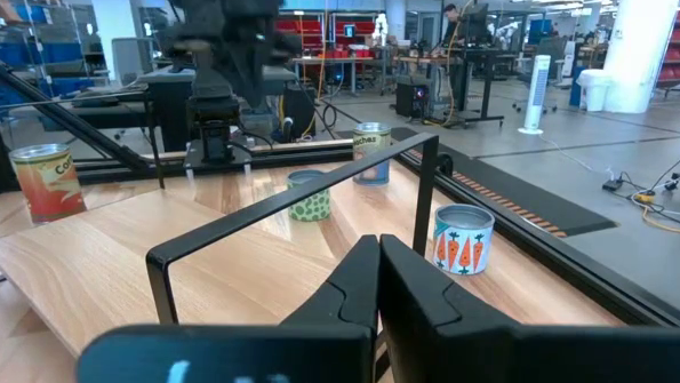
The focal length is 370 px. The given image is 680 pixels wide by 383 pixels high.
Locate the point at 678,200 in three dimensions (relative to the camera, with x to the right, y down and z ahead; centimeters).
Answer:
(230.9, 6.3, 250.4)

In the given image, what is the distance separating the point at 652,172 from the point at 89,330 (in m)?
3.836

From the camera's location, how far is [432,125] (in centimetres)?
420.3

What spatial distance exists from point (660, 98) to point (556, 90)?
1.547 meters

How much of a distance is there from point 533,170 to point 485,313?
336.2cm

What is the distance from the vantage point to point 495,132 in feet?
13.496

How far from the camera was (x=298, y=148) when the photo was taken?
0.799 m

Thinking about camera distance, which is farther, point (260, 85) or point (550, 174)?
point (550, 174)

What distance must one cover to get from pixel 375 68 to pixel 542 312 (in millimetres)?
4405

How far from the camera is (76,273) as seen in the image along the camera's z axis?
0.315 meters

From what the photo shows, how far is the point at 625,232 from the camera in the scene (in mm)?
2147

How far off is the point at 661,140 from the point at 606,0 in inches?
66.92

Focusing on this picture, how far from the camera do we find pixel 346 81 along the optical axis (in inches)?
176.90

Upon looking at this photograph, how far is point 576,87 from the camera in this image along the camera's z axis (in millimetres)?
4459

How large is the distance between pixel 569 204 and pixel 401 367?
281.4 cm

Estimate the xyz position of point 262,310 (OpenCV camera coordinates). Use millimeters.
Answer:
(-57, 88, 275)

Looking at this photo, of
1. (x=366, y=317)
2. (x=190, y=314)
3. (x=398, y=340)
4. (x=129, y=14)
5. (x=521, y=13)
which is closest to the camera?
(x=366, y=317)

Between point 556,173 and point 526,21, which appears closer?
point 556,173

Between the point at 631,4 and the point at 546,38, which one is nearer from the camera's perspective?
the point at 631,4

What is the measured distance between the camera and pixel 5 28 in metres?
3.009

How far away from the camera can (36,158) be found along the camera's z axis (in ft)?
1.646

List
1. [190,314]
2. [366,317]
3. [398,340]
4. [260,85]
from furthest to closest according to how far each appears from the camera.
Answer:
[260,85]
[190,314]
[398,340]
[366,317]

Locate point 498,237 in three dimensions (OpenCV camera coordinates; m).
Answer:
(0.206, 0.059, 0.480)
